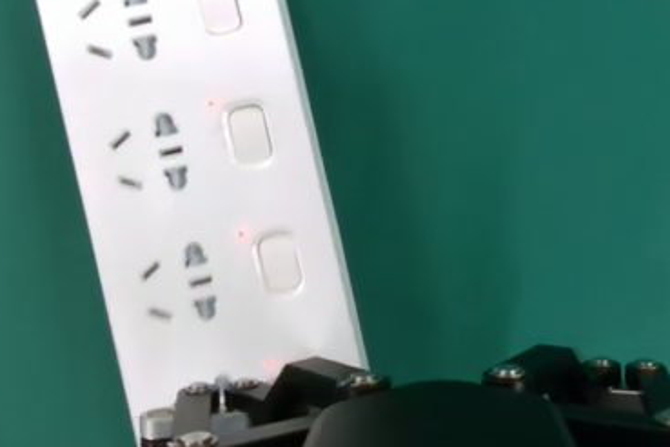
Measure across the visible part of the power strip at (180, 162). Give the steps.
Actual span ≈ 7.5 cm
Endpoints: (78, 186), (312, 133)
Span in the image = sqrt((312 - 78)^2 + (186 - 133)^2) = 240 px
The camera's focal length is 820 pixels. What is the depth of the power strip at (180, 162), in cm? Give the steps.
Depth = focal length * actual span / span in the image = 820 * 7.5 / 240 = 25.6 cm
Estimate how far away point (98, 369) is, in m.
0.29
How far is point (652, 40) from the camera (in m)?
0.29
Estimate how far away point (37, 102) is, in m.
0.29
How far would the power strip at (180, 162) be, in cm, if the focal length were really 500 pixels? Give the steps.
Depth = focal length * actual span / span in the image = 500 * 7.5 / 240 = 15.6 cm
